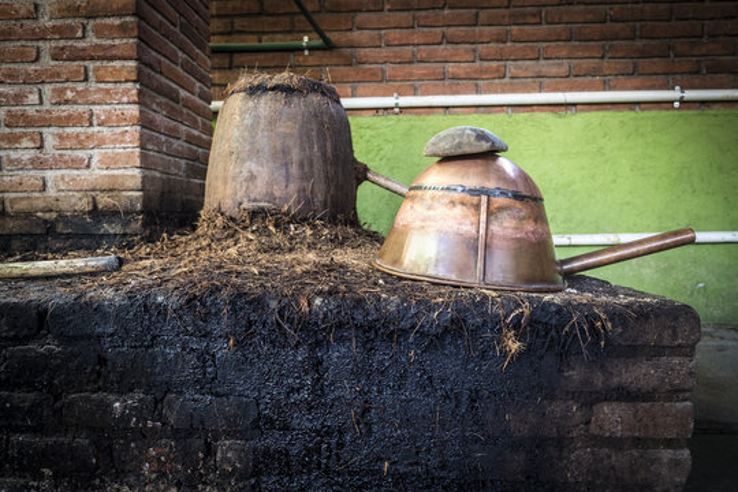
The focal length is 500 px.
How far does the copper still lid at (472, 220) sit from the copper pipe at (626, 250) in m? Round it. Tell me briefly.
Looks like 0.4 m.
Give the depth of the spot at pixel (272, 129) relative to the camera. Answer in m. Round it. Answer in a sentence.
I'd say 1.7 m.
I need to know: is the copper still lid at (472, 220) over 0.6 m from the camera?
yep
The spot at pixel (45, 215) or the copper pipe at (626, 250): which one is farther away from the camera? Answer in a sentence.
I think the spot at pixel (45, 215).
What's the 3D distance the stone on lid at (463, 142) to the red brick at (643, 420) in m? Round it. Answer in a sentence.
That's roughly 0.8 m.
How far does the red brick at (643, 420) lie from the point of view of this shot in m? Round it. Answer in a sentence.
I'd estimate 1.2 m.
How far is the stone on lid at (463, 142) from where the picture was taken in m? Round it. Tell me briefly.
Approximately 1.3 m.
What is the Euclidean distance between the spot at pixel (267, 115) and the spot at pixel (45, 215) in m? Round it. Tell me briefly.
~0.8 m
